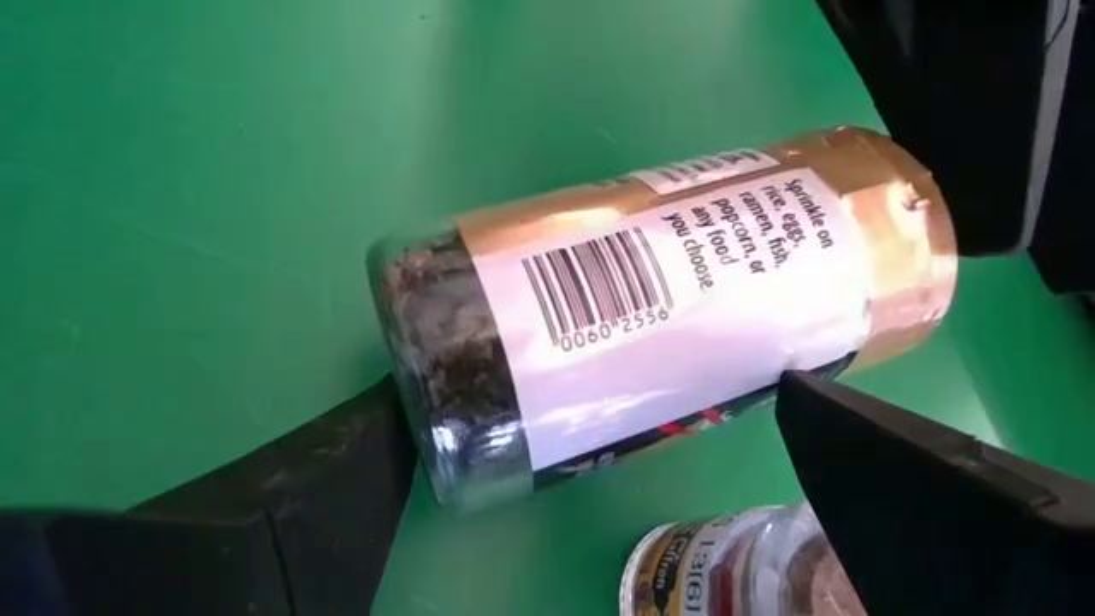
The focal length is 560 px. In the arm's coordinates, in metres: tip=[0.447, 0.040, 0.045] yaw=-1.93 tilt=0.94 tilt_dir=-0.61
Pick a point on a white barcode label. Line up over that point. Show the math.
White barcode label: pixel (657, 308)
Spot straight below the gripper: (599, 401)
Gap right in the image ≈ 0.001 m
Gap up in the image ≈ 0.008 m
Image right, in the arm's axes = (cos(yaw), sin(yaw)) = (cos(-1.93), sin(-1.93)) = (-0.352, -0.936)
Image up, in the arm's axes = (-sin(yaw), cos(yaw)) = (0.936, -0.352)
Move = gap right × image right + gap up × image up = 0.001 × (-0.352, -0.936) + 0.008 × (0.936, -0.352) = (0.007, -0.004) m
Goal = tip + move = (0.447, 0.040) + (0.007, -0.004) = (0.454, 0.036) m
Length of the move = √(0.007² + (-0.004)²) = 0.008 m
Lined up before moving (within 0.02 m)? 0.008 < 0.02, so yes
